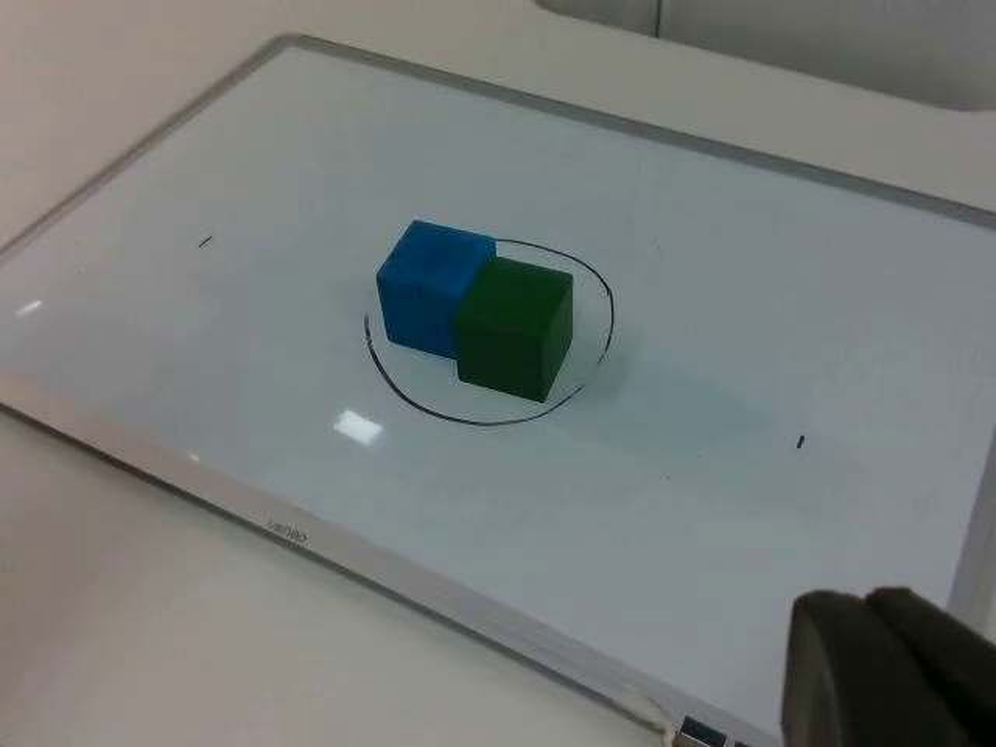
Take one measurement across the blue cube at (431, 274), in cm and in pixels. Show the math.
Physical size: about 6.9 cm
Edges: (404, 344), (450, 227)
Apparent size = sqrt((450 - 404)^2 + (344 - 227)^2) = 126 px
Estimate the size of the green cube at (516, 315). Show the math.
Physical size: about 6.7 cm
Edges: (496, 390), (530, 265)
Apparent size = sqrt((530 - 496)^2 + (390 - 265)^2) = 130 px
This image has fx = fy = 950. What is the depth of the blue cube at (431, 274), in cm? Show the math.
Distance from the camera = focal length * physical size / apparent size = 950 * 6.9 / 126 = 52.0 cm
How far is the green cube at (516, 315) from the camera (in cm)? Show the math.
Distance from the camera = focal length * physical size / apparent size = 950 * 6.7 / 130 = 49.0 cm
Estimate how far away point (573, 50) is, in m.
0.74
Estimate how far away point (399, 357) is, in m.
0.53
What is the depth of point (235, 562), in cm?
44.7
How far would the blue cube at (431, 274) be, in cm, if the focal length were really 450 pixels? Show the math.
Distance from the camera = focal length * physical size / apparent size = 450 * 6.9 / 126 = 24.6 cm
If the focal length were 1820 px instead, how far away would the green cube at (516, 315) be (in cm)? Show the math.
Distance from the camera = focal length * physical size / apparent size = 1820 * 6.7 / 130 = 93.8 cm
